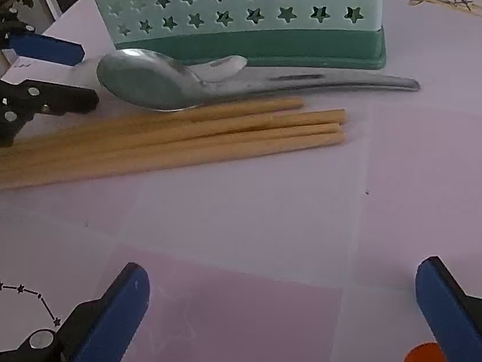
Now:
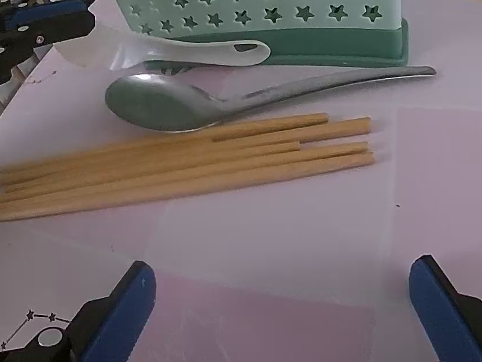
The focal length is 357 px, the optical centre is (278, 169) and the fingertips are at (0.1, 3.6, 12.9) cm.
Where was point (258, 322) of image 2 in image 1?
[227, 303]
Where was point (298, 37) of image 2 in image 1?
[278, 38]
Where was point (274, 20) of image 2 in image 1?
[256, 21]
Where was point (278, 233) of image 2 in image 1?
[249, 215]
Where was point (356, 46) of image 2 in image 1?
[336, 47]
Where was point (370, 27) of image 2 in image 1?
[350, 28]
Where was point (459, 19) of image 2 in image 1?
[441, 29]
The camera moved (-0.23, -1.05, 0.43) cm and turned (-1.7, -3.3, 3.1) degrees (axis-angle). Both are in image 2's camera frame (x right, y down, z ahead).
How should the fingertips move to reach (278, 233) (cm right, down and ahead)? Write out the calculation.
In image 1: (249, 215)
Lens distortion: small
Without the rotation = (249, 215) rotated by (1.7, 3.3, -3.1) degrees = (272, 205)
Shift in y = 205 - 233 = -28 px
Pixels from centre = 205 - 169 = 36 px
Depth = (focal length * move down - pixels from centre * move ahead) / shift = (357 * (-1.05) - 36 * 0.43) / (-28) = (-374.85 - 15.48) / (-28) = -390.33 / (-28) = 13.9 cm
Right of the camera = (x - centre x) * depth / focal length = (278 - 278) * 13.9 / 357 = 0.0 cm
Down from the camera = (y - centre y) * depth / focal length = (233 - 169) * 13.9 / 357 = 2.5 cm
Offset = (right, down, depth) - fingertips = (0.0, 2.5, 13.9) - (0.1, 3.6, 12.9) = (-0.1, -1.1, 1.0) cm
Is that point where the fingertips would close? maybe
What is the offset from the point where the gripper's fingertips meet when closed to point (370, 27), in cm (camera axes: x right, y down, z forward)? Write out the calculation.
In image 1: (350, 28)
Lens distortion: significant, but it mostly cancels in the depth
Without the rotation = (350, 28) rotated by (1.7, 3.3, -3.1) degrees = (364, 9)
Shift in y = 9 - 27 = -18 px
Pixels from centre = 9 - 169 = -160 px
Depth = (focal length * move down - pixels from centre * move ahead) / shift = (357 * (-1.05) - (-160) * 0.43) / (-18) = (-374.85 - (-68.8)) / (-18) = -306.05 / (-18) = 17.0 cm
Right of the camera ~ 4.7 cm
Down from the camera ~ -7.4 cm
Offset = (right, down, depth) - fingertips = (4.7, -7.4, 17.0) - (0.1, 3.6, 12.9) = (4.6, -11.0, 4.1) cm
Is that point where the fingertips would close? no
